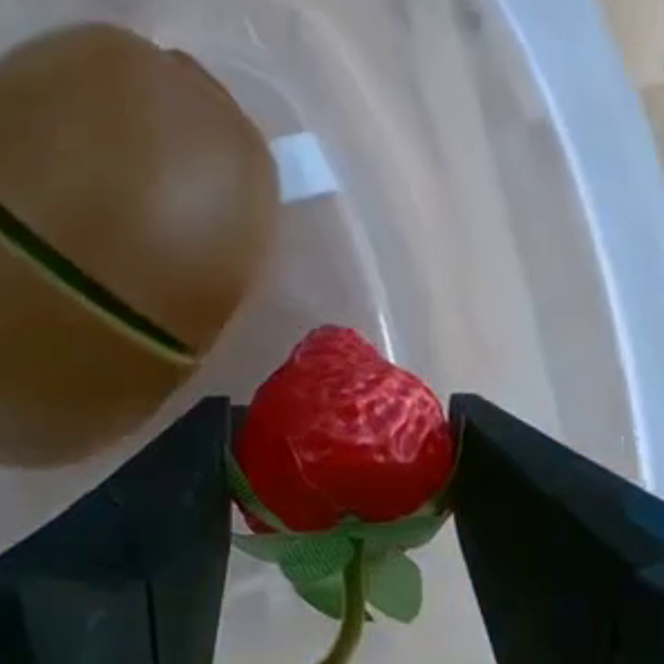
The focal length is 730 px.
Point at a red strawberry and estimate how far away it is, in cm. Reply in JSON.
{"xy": [343, 450], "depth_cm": 9.0}
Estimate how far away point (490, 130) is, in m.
0.143
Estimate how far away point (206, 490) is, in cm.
8.1
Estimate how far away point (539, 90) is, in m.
0.143
